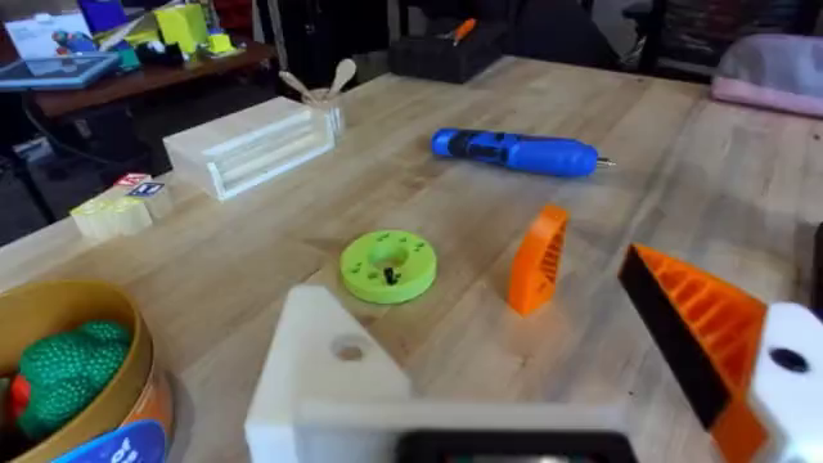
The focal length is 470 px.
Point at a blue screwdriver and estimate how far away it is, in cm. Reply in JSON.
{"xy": [538, 154], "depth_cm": 55.6}
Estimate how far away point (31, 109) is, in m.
1.261
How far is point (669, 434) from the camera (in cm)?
30.5
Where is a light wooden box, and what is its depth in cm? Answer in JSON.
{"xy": [229, 153], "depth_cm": 57.1}
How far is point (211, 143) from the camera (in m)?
0.578
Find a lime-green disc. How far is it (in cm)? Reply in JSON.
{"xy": [387, 259], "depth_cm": 45.2}
